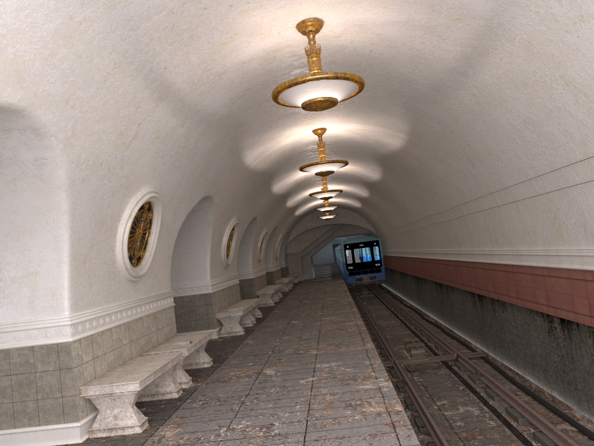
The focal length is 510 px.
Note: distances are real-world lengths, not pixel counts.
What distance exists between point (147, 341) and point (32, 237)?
2.56 metres

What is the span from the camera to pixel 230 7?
4.77 metres

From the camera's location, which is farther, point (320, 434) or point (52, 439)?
point (52, 439)

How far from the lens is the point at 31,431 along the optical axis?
501 centimetres

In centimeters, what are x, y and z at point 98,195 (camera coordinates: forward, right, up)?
(545, -210, 29)

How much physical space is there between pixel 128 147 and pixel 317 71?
7.22 ft

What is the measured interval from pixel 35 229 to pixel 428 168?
316 inches

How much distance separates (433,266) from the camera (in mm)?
15199

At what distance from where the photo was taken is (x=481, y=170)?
836cm

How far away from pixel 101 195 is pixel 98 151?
0.62 meters

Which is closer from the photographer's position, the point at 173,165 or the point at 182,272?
the point at 173,165

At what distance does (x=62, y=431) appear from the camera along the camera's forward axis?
501 centimetres

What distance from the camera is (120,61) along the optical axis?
447 centimetres

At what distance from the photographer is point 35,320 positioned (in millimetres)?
5076

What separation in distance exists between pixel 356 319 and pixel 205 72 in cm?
713

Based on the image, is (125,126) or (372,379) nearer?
(125,126)

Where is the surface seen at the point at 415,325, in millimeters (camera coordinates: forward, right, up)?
(15772, 3619, -3139)

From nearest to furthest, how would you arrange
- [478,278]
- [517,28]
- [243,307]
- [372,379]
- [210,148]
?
[517,28] → [372,379] → [210,148] → [478,278] → [243,307]

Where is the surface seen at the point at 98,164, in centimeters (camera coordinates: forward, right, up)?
(519, -200, 59)

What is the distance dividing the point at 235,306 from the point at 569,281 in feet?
25.1

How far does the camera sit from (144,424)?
16.9 feet

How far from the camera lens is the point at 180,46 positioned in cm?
495

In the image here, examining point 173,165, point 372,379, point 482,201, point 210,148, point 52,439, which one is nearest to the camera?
point 52,439
